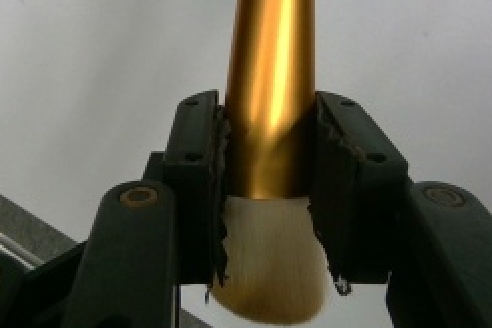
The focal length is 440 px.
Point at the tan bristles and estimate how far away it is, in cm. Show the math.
Pixel: (272, 270)
Edge pixels: (269, 200), (269, 322)
Size in pixels = 322 − 200 = 122 px
Real size ≈ 2.6 cm
Distance from the camera = focal length × real size ÷ size in pixels = 440 × 2.6 ÷ 122 = 9.4 cm
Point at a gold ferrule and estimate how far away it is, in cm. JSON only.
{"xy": [268, 93], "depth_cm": 9.7}
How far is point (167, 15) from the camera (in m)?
0.244
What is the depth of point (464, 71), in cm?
23.4
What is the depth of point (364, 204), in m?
0.075
